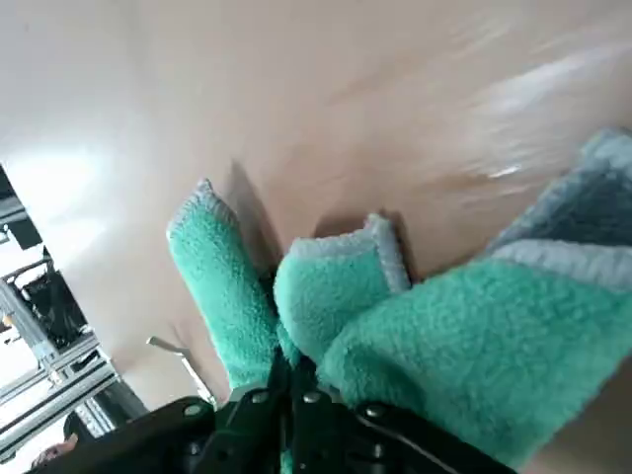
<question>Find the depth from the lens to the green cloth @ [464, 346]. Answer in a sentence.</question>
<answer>The camera is 9 centimeters from the green cloth @ [464, 346].</answer>
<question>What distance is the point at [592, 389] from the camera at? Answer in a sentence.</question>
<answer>The point at [592, 389] sits about 8 centimeters away.</answer>
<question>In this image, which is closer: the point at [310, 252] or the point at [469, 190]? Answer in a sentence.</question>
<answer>The point at [469, 190] is closer to the camera.</answer>
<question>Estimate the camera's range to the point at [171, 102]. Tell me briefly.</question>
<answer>14 centimeters, roughly.</answer>
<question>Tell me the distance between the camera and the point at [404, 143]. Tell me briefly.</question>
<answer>9 centimeters or so.</answer>
